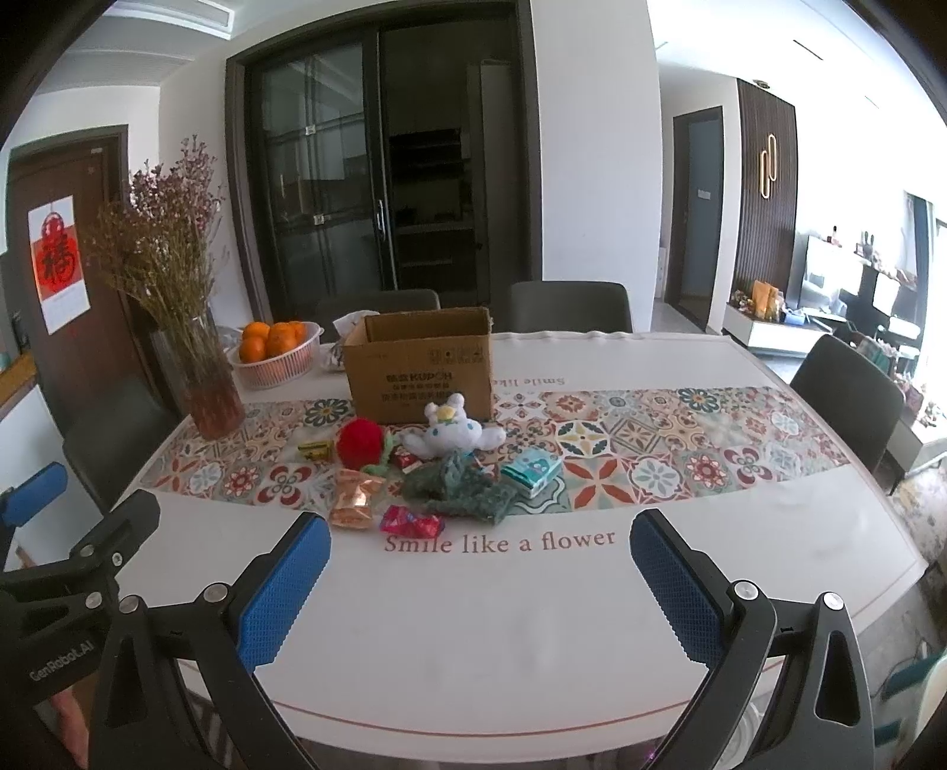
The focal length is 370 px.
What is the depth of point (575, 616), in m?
0.323
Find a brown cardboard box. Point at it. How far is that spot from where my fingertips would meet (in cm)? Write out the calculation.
Where the fingertips would meet: at (481, 508), depth ≈ 12.9 cm
Brown cardboard box: at (406, 362), depth ≈ 54.7 cm
Ahead = object depth - fingertip depth = 54.7 - 12.9 = 41.8 cm
Right of the fingertips ≈ -11.2 cm
Down from the fingertips ≈ -10.6 cm
Distance = √(ahead² + right² + down²) = √(41.8² + (-11.2)² + (-10.6)²) = 44.6 cm
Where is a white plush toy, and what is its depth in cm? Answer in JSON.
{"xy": [451, 431], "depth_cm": 51.5}
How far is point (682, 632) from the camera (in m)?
0.070
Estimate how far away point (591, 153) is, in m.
1.298
